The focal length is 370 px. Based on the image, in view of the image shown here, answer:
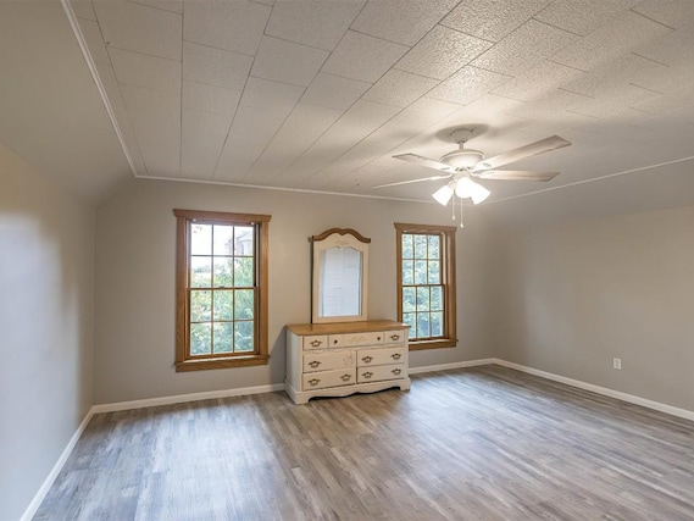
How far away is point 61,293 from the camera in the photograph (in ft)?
8.78

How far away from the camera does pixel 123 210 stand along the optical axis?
3810 millimetres

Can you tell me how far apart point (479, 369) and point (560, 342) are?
1132mm

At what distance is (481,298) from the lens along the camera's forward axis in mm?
5835

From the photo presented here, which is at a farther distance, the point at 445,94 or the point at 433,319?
the point at 433,319

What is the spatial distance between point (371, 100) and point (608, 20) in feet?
3.60

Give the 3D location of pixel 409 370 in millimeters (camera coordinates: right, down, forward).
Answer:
(851, 1522, 5233)

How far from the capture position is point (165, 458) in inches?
111

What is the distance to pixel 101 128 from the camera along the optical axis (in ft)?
7.62

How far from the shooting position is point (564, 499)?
244cm

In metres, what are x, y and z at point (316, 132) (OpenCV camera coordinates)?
(-0.22, -0.91, 2.65)

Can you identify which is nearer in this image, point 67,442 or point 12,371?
point 12,371

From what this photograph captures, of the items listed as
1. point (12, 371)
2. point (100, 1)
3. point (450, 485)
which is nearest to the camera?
point (100, 1)

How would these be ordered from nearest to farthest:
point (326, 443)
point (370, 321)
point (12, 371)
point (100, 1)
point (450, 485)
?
point (100, 1) → point (12, 371) → point (450, 485) → point (326, 443) → point (370, 321)

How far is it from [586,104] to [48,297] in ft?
11.8

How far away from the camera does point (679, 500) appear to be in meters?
2.46

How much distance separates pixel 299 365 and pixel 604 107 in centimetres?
341

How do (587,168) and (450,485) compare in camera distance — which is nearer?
(450,485)

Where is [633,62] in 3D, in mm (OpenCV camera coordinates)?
(1330, -920, 1803)

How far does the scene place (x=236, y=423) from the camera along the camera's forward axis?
3464 millimetres

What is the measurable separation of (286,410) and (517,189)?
357 centimetres

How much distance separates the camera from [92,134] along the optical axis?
2312 millimetres

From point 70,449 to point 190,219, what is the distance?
236 cm
